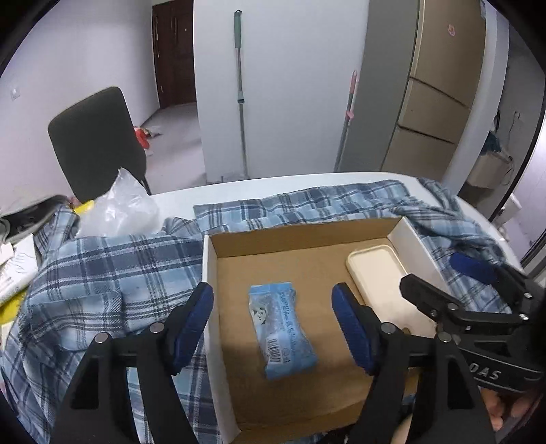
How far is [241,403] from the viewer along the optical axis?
0.422 feet

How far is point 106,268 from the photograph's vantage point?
146mm

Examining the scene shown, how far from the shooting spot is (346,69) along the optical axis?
89.5 centimetres

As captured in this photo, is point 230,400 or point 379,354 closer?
point 379,354

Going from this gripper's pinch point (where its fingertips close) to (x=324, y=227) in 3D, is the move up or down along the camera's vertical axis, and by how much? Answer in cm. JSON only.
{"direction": "up", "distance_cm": 3.8}

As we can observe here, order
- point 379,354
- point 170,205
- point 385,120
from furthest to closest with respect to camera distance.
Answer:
point 385,120 > point 170,205 > point 379,354

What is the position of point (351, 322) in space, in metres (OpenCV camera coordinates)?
(0.036, 0.043, 0.086)

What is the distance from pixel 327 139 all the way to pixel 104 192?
130.4cm

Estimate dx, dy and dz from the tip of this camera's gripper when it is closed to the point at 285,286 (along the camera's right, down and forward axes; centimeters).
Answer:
(1.1, 1.5, 5.1)

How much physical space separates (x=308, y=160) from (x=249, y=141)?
421mm

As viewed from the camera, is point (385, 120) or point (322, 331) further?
point (385, 120)

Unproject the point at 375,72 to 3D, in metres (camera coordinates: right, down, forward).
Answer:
(0.543, -0.837, 0.771)

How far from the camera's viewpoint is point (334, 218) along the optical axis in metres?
0.266

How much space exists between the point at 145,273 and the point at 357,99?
53.41 inches

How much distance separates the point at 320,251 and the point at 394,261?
0.100 metres

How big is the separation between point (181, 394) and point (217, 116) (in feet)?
4.095

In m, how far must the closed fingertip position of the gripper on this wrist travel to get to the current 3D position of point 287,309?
0.042

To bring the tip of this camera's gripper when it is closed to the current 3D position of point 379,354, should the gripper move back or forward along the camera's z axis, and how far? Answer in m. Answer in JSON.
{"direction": "back", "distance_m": 0.069}

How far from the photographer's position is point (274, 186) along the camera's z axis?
0.325 metres

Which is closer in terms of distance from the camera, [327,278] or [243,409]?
[243,409]

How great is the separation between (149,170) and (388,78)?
6.486 feet

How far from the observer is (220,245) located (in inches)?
8.09

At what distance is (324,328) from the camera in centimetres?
17.8

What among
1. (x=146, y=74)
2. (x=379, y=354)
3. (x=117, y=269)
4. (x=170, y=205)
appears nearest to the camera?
(x=379, y=354)

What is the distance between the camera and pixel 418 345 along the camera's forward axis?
63 millimetres

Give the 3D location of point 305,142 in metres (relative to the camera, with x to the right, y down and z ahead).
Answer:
(0.208, -0.566, 1.251)

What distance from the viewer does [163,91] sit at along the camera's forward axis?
8.942 feet
